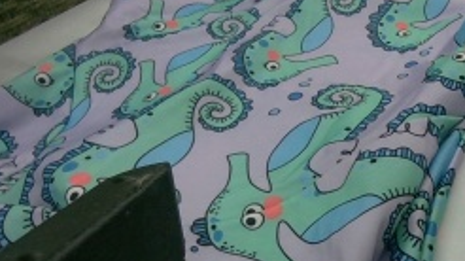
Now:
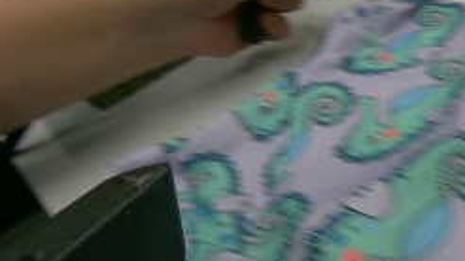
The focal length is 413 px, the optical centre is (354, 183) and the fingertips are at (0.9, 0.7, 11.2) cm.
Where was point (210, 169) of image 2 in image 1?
out of view
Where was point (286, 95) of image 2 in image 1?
[66, 66]
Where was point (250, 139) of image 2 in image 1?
[29, 112]
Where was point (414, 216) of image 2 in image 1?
[160, 146]
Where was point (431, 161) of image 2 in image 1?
[186, 101]
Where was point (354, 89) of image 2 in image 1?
[135, 55]
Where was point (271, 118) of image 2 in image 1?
[50, 90]
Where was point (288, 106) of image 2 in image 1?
[68, 77]
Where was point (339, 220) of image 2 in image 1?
[79, 153]
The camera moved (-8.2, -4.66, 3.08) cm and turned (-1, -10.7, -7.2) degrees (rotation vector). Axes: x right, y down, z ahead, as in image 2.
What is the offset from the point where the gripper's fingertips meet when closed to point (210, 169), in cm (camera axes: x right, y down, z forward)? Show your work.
In image 1: out of view, so can't triangulate
Depth by eye ≈ 25.3 cm
Right of the camera = (x − centre x) × depth / focal length = (210 − 354) × 25.3 / 413 = -8.8 cm
Down from the camera = (y − centre y) × depth / focal length = (169 − 183) × 25.3 / 413 = -0.9 cm
From the fingertips = (right, down, depth) − fingertips = (-8.8, -0.9, 25.3) − (0.9, 0.7, 11.2) = (-9.7, -1.6, 14.1) cm
Between the fingers? no
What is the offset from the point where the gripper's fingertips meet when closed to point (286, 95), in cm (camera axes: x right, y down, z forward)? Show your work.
In image 1: (66, 66)
Lens distortion: small
Without the rotation = (66, 66) rotated by (1, 10.7, 7.2) degrees = (182, 43)
Parallax in x = 182 − 286 = -104 px
Pixels from centre = 182 − 354 = -172 px
Depth = (focal length × move right − pixels from centre × move ahead) / parallax = (413 × (-8.2) − (-172) × 3.08) / (-104) = (-3386.6 − (-529.76)) / (-104) = -2856.84 / (-104) = 27.5 cm
Right of the camera = (x − centre x) × depth / focal length = (286 − 354) × 27.5 / 413 = -4.5 cm
Down from the camera = (y − centre y) × depth / focal length = (95 − 183) × 27.5 / 413 = -5.9 cm
From the fingertips = (right, down, depth) − fingertips = (-4.5, -5.9, 27.5) − (0.9, 0.7, 11.2) = (-5.4, -6.6, 16.3) cm
Between the fingers? no
